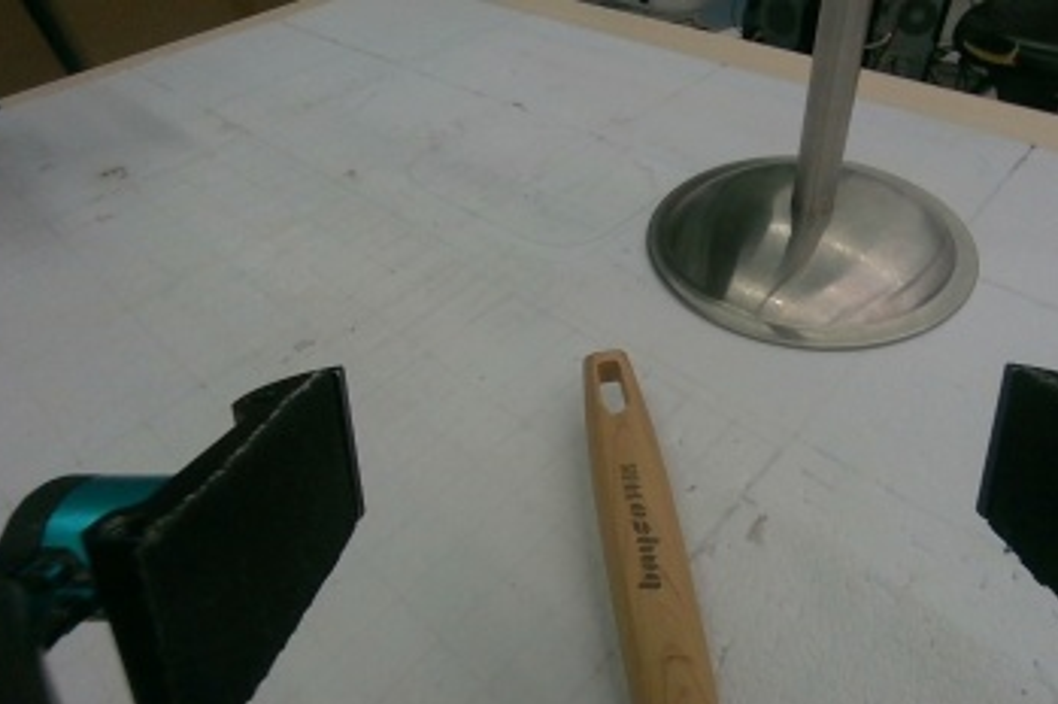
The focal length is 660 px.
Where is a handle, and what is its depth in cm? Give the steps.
Location: (647, 565)
Edges: (604, 549), (681, 534)
Size in the image = √((681 - 604)² + (549 - 534)²) = 78 px
Physical size ≈ 2.2 cm
Depth = focal length · physical size / size in the image = 660 · 2.2 / 78 = 18.6 cm
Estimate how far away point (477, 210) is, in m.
0.342
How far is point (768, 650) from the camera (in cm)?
17.6
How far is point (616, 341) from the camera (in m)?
0.265
